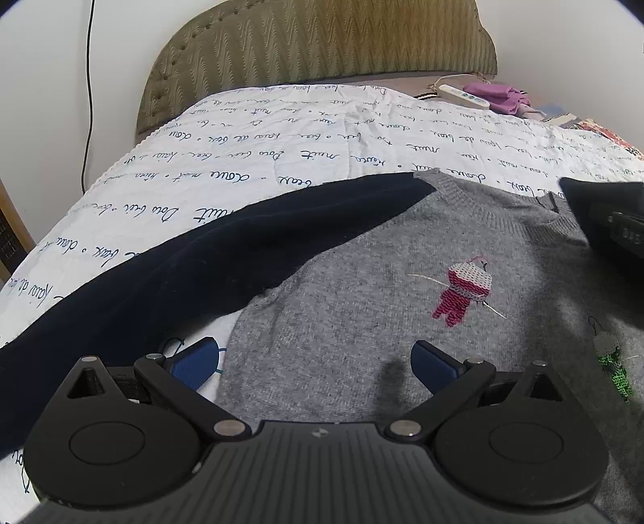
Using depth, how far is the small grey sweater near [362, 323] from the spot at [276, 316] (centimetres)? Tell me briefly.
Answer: Somewhere around 5.2 cm.
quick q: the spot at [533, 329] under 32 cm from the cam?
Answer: Yes.
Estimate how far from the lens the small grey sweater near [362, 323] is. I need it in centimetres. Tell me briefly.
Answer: I'd say 18.0 cm.
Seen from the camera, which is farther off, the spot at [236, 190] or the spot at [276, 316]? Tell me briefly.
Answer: The more distant is the spot at [236, 190].
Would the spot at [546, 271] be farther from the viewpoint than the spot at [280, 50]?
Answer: No.
